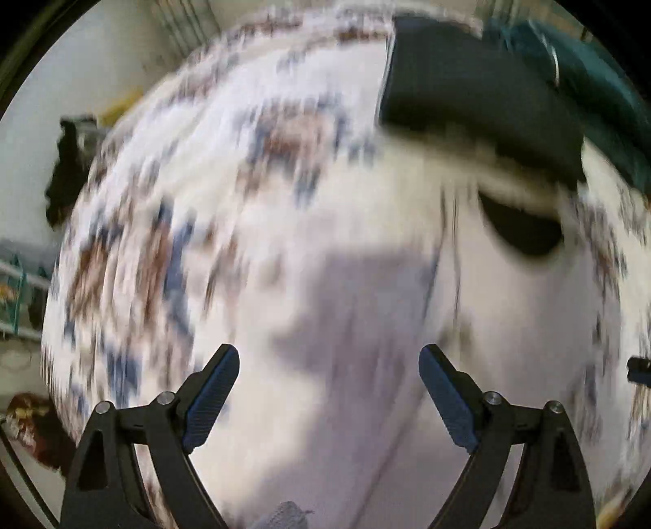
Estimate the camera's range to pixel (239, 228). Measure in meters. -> 0.279m
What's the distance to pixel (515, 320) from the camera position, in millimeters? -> 231mm
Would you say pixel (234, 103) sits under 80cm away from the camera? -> yes
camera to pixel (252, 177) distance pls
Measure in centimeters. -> 29.8cm
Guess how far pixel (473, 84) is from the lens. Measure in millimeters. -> 193mm
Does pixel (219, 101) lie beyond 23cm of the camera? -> yes
